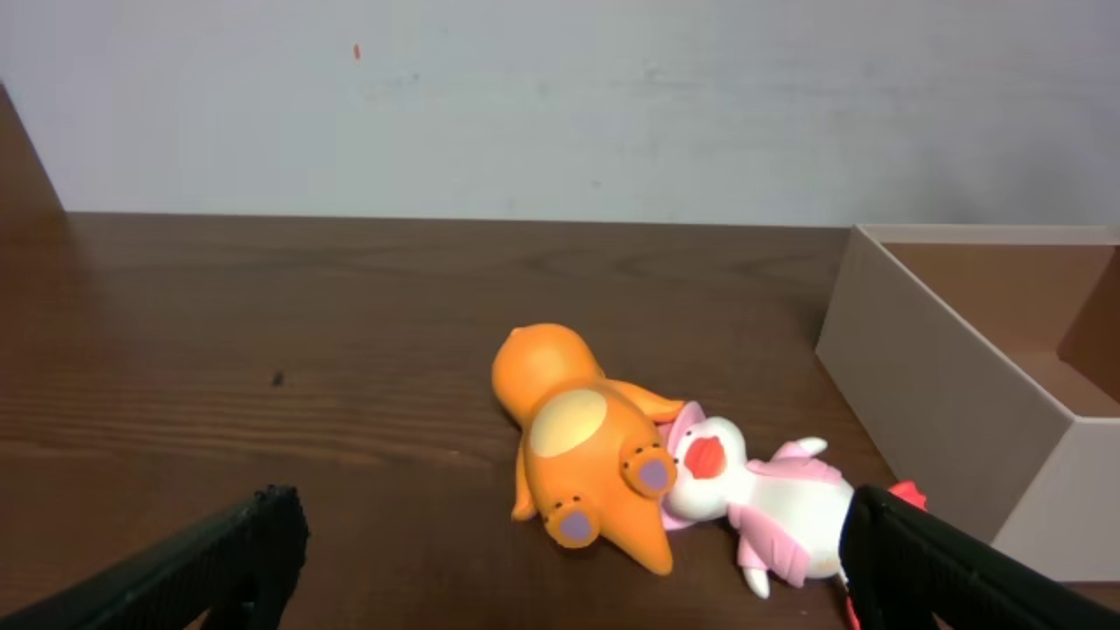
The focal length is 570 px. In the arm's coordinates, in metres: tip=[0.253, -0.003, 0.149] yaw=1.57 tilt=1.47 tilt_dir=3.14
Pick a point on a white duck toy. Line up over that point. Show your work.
White duck toy: at (783, 497)
Spot straight below the gripper: below the image
Gap right in the image ≈ 0.103 m
Gap up in the image ≈ 0.112 m
Image right, in the arm's axes = (cos(yaw), sin(yaw)) = (cos(1.57), sin(1.57)) = (0.001, 1.000)
Image up, in the arm's axes = (-sin(yaw), cos(yaw)) = (-1.000, 0.001)
Move = gap right × image right + gap up × image up = 0.103 × (0.001, 1.000) + 0.112 × (-1.000, 0.001) = (-0.112, 0.103) m
Goal = tip + move = (0.253, -0.003) + (-0.112, 0.103) = (0.141, 0.100) m
Distance to move = √((-0.112)² + 0.103²) = 0.152 m
Lined up before moving (within 0.02 m)? 0.152 ≥ 0.02, so no
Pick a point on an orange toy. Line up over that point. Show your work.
Orange toy: at (597, 471)
Spot straight below the gripper: below the image
Gap right in the image ≈ 0.017 m
Gap up in the image ≈ 0.110 m
Image right, in the arm's axes = (cos(yaw), sin(yaw)) = (cos(1.57), sin(1.57)) = (0.001, 1.000)
Image up, in the arm's axes = (-sin(yaw), cos(yaw)) = (-1.000, 0.001)
Move = gap right × image right + gap up × image up = 0.017 × (0.001, 1.000) + 0.110 × (-1.000, 0.001) = (-0.110, 0.017) m
Goal = tip + move = (0.253, -0.003) + (-0.110, 0.017) = (0.143, 0.014) m
Distance to move = √((-0.110)² + 0.017²) = 0.111 m
Lined up before moving (within 0.02 m)? 0.111 ≥ 0.02, so no
